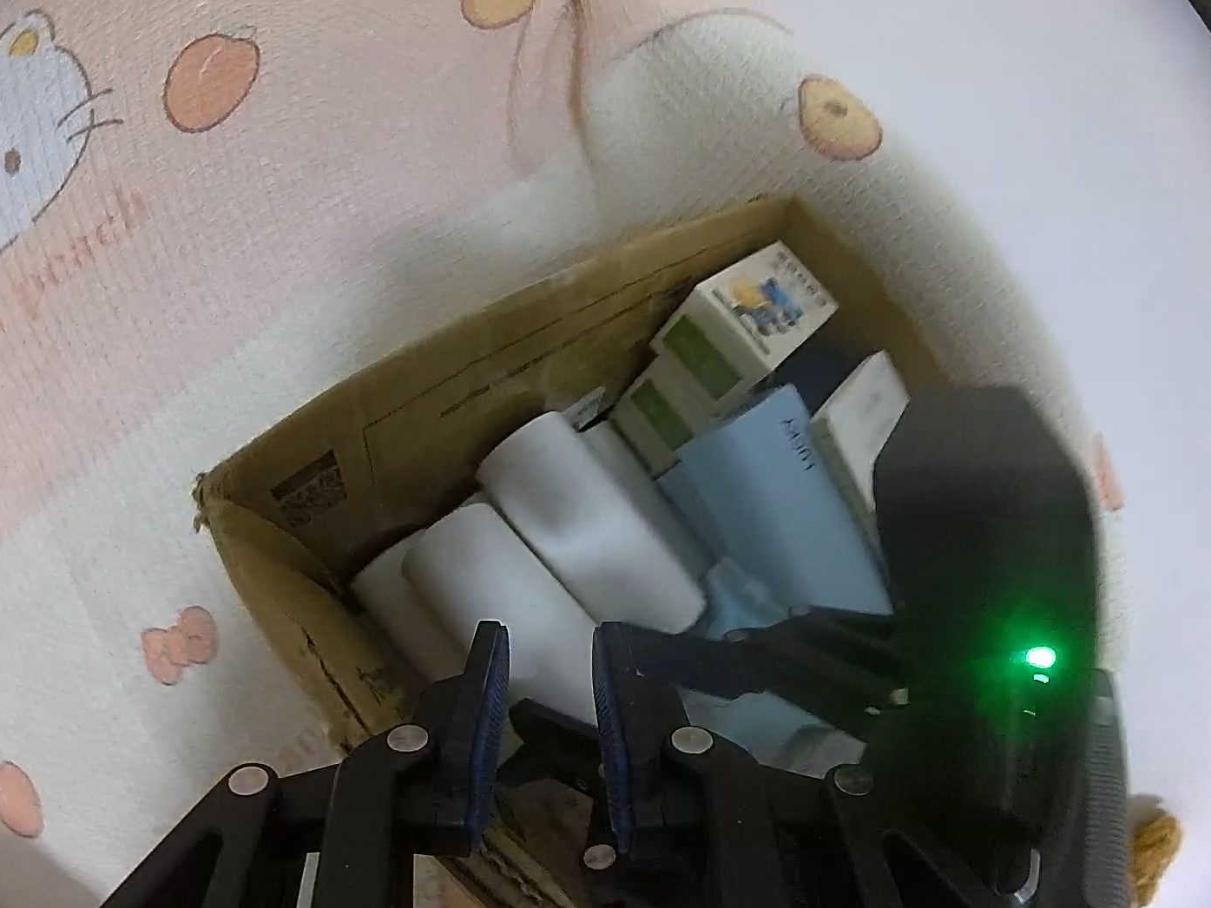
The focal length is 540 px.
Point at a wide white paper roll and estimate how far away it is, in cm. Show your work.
Location: (544, 477)
Opposite edges: (552, 570), (633, 503)
Span in the image = √((633 - 552)² + (570 - 503)²) = 105 px
Real span ≈ 4.2 cm
Distance from the camera = focal length × real span / span in the image = 540 × 4.2 / 105 = 21.6 cm
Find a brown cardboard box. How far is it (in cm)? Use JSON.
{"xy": [371, 462], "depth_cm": 15.7}
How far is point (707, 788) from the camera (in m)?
0.07
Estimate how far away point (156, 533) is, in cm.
25.7
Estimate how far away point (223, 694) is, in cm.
24.7
